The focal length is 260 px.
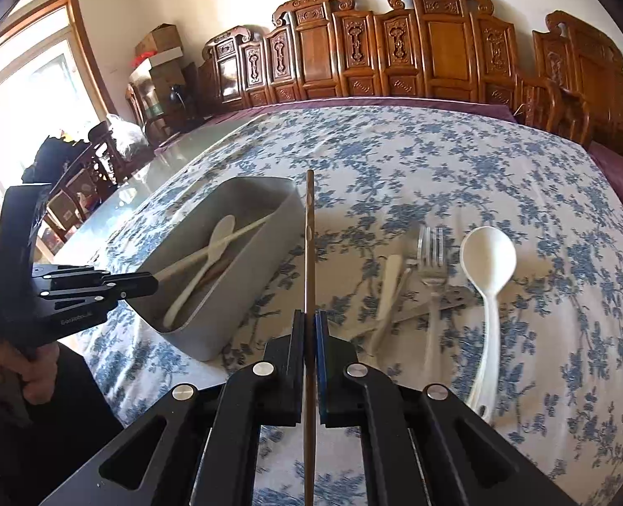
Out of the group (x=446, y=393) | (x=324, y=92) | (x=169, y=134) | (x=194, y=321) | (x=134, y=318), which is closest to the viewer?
(x=446, y=393)

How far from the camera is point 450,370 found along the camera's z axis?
15.5 cm

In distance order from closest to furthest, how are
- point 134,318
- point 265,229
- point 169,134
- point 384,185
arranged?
point 265,229, point 134,318, point 384,185, point 169,134

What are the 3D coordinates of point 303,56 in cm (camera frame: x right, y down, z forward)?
(-4.0, -113.1, 115.8)

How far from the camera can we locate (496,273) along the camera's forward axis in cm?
18.4

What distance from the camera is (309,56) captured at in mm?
1145

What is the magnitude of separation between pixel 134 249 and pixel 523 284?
1.802ft

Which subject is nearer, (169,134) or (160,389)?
(160,389)

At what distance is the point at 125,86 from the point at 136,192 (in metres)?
1.803

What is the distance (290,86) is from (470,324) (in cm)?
157.7

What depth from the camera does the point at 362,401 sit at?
0.069 metres

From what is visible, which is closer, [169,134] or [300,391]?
[300,391]

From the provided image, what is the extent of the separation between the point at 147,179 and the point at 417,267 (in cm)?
76.8

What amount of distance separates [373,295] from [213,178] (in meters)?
0.406

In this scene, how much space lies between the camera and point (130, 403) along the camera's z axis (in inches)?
7.05

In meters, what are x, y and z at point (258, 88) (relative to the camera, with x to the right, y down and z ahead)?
(-0.344, -1.086, 1.422)

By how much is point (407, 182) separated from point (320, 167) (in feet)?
0.471

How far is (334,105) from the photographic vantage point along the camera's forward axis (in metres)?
1.084

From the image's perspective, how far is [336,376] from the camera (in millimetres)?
79

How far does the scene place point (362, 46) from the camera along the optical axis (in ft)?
3.214

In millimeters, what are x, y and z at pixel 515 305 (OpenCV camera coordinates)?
(180, 46, 170)

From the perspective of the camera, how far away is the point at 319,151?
446 mm

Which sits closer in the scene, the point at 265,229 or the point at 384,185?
the point at 265,229
